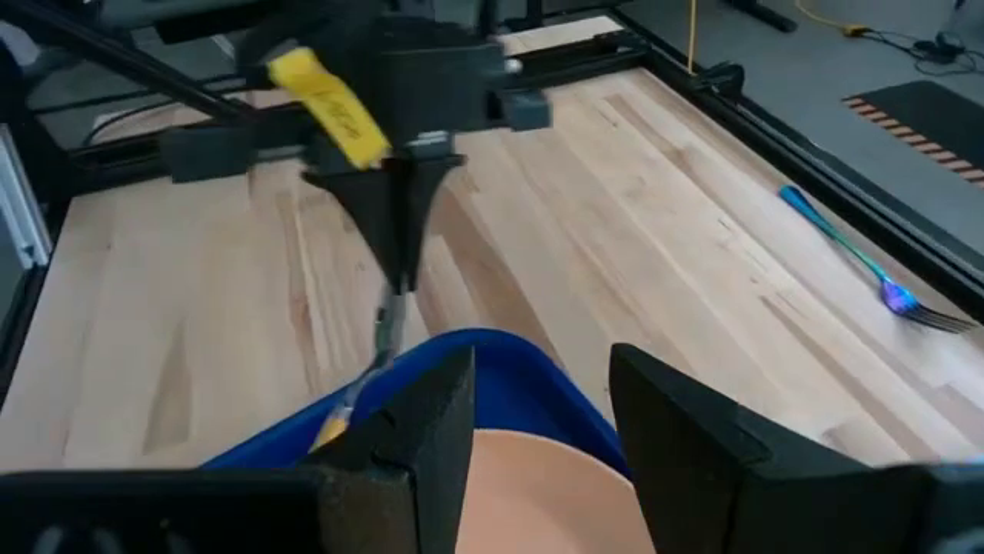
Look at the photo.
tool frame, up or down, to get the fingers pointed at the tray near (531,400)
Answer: down
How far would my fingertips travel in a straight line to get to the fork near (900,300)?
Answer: 432 millimeters
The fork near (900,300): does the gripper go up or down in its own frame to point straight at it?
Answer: down
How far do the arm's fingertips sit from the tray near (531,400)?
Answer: 261 millimeters
